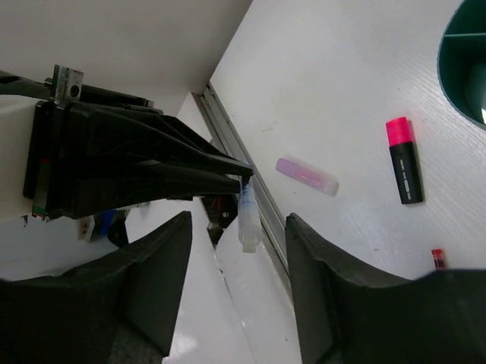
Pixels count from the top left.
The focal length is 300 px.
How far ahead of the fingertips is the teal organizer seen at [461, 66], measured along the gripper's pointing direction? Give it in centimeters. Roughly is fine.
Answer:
19 centimeters
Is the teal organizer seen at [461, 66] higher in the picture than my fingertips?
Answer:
yes
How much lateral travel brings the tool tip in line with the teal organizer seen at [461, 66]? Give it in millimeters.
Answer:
214 millimeters right
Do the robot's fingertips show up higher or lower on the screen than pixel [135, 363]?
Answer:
higher
